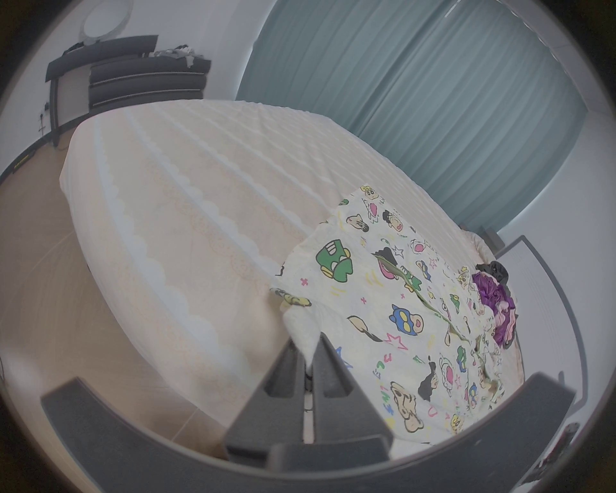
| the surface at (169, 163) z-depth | 16.2 centimetres |
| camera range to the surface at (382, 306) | 17.8 centimetres |
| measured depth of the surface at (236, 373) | 9.0 centimetres |
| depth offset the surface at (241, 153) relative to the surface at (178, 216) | 11.4 centimetres |
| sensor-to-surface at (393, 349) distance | 12.8 centimetres |
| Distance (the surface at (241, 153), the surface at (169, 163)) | 11.8 centimetres |
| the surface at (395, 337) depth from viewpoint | 14.6 centimetres |
